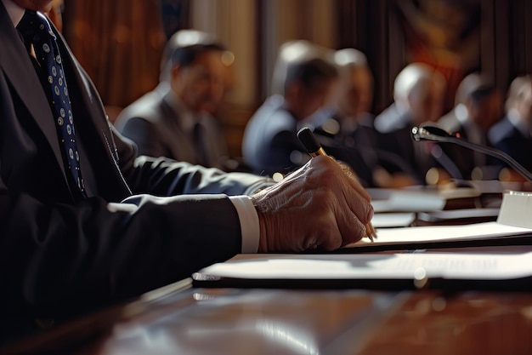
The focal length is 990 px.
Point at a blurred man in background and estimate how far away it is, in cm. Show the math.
Position in the image: (288, 111)
Opposite edges: (261, 174), (317, 51)
Size in the image = sqrt((317 - 261)^2 + (174 - 51)^2) = 135 px
True size ≈ 50.0 cm
Distance = focal length * true size / size in the image = 990 * 50.0 / 135 = 366.7 cm
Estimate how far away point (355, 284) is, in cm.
106.4
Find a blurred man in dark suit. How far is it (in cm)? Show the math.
Position in the image: (183, 103)
Opposite edges: (166, 156), (206, 35)
Size in the image = sqrt((206 - 166)^2 + (156 - 35)^2) = 127 px
True size ≈ 43.7 cm
Distance = focal length * true size / size in the image = 990 * 43.7 / 127 = 340.7 cm
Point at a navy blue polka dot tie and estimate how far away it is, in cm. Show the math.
Position in the image: (54, 87)
Opposite edges: (31, 10), (85, 196)
Size in the image = sqrt((85 - 31)^2 + (196 - 10)^2) = 194 px
True size ≈ 26.3 cm
Distance = focal length * true size / size in the image = 990 * 26.3 / 194 = 134.2 cm
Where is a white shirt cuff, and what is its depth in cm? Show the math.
Position in the image: (247, 222)
Opposite edges: (241, 196), (253, 252)
Size in the image = sqrt((253 - 241)^2 + (252 - 196)^2) = 57 px
True size ≈ 6.8 cm
Distance = focal length * true size / size in the image = 990 * 6.8 / 57 = 118.1 cm
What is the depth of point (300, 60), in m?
3.720
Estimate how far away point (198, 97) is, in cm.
342.4
